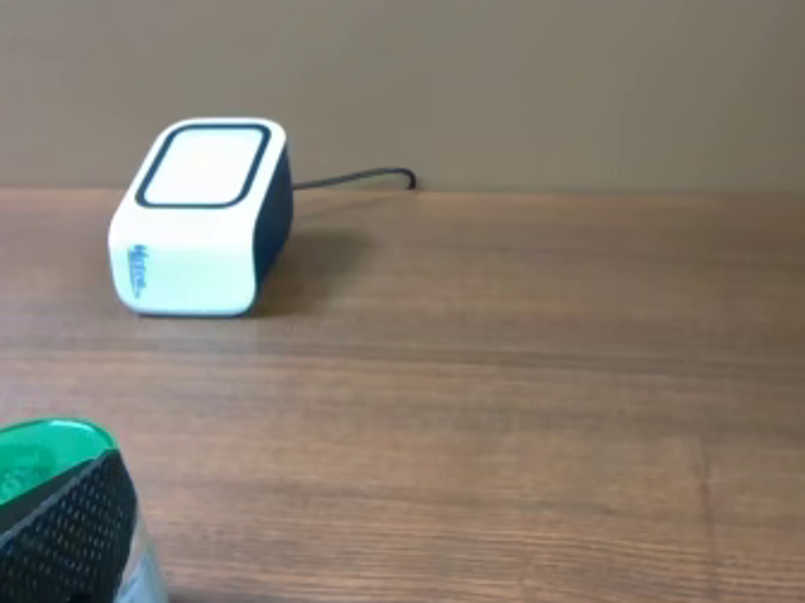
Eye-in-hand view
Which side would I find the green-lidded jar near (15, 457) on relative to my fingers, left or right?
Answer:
left
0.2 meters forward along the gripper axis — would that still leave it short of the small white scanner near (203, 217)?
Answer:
yes
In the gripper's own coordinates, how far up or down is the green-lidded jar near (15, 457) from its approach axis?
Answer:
down: 0.104 meters
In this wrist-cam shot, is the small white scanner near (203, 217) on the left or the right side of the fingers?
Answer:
left
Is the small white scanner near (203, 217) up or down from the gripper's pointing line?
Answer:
down
